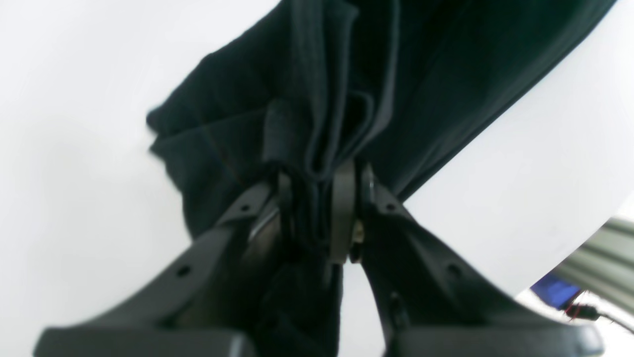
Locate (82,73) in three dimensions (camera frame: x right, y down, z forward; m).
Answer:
(-0.166, -0.075, 0.184)

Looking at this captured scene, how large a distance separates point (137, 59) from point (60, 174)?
0.331ft

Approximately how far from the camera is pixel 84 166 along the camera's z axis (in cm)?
19.3

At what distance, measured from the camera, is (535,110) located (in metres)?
0.194

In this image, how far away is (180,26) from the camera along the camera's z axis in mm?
182

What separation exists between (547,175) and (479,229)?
0.065m

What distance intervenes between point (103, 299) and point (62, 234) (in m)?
0.058

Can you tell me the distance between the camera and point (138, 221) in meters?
0.201

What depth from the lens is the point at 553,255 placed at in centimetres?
21.2

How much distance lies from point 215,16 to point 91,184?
15.0cm

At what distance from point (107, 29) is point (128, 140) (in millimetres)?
75

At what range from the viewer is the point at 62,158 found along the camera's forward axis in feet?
0.627

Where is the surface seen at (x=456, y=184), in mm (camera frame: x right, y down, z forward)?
(101, 3, 203)

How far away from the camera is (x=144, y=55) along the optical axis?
0.185 m

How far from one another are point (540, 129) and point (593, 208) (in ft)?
0.259

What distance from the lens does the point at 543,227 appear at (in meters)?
0.209

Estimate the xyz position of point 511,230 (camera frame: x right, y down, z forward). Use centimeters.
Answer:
(14.7, 3.8, 20.9)

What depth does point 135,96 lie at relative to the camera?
18.8 centimetres
